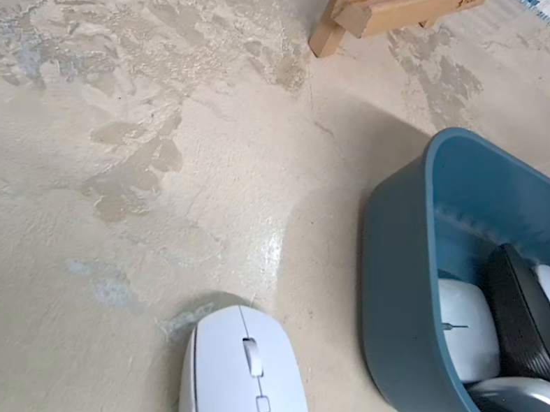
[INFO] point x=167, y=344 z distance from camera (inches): 8.3
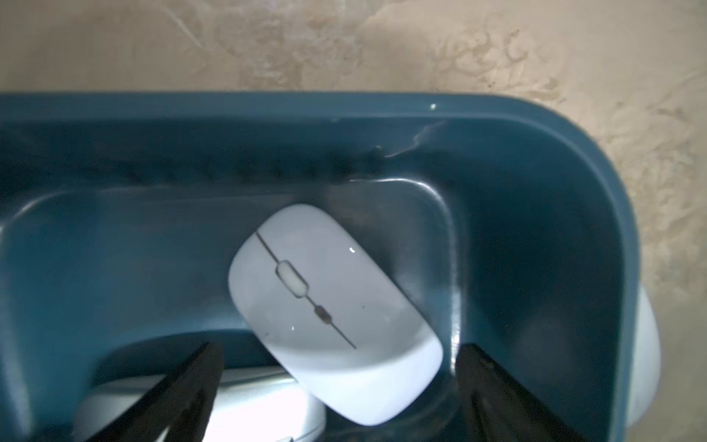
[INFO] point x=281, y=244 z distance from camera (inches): 4.1
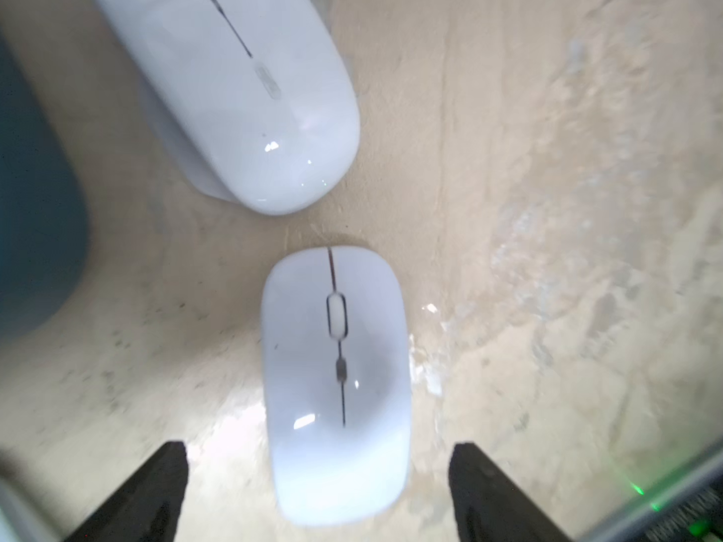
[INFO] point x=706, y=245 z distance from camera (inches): 7.2
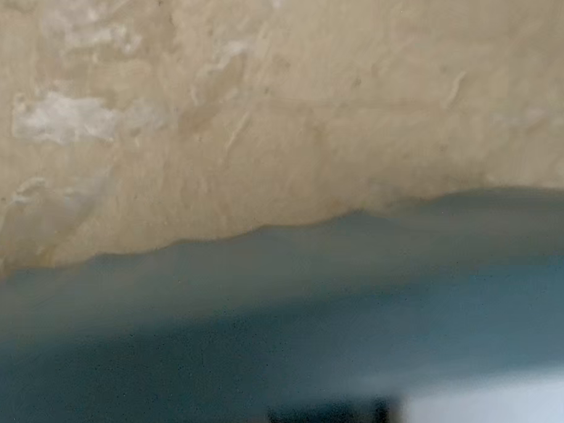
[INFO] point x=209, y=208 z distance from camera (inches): 3.0
